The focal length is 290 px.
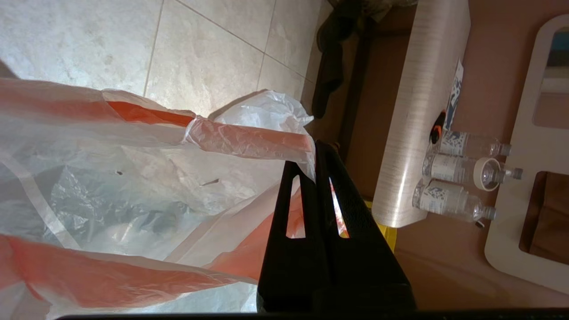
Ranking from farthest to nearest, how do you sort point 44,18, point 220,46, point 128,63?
point 220,46, point 128,63, point 44,18

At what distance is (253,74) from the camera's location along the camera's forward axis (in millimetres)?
775

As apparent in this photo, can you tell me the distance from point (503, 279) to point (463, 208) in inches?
13.55

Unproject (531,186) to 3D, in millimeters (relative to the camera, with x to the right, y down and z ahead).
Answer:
(723, 63, 828)

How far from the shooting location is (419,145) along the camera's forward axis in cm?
73.0

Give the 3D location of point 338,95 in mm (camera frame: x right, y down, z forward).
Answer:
(216, -276, 1147)

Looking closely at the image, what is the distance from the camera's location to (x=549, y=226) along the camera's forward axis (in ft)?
2.607

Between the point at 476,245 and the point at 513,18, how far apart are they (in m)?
0.729

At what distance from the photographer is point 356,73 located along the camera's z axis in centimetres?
122.0

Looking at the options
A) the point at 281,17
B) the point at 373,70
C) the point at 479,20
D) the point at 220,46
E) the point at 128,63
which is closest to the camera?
the point at 128,63

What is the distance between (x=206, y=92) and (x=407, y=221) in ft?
2.038

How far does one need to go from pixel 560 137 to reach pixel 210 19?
98.9 cm

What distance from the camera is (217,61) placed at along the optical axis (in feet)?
2.221

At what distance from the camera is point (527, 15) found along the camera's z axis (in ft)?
2.874

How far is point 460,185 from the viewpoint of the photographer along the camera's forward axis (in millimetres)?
783

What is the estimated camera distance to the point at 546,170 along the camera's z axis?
811mm

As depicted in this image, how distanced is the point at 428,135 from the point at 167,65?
2.195 feet

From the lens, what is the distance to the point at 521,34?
0.883 m

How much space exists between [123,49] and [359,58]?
3.154 feet

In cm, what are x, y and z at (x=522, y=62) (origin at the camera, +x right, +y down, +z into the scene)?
(73.4, -31.6, 87.6)

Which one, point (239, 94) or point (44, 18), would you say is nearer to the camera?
point (44, 18)

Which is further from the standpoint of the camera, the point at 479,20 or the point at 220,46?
the point at 479,20

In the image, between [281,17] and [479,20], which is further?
[479,20]
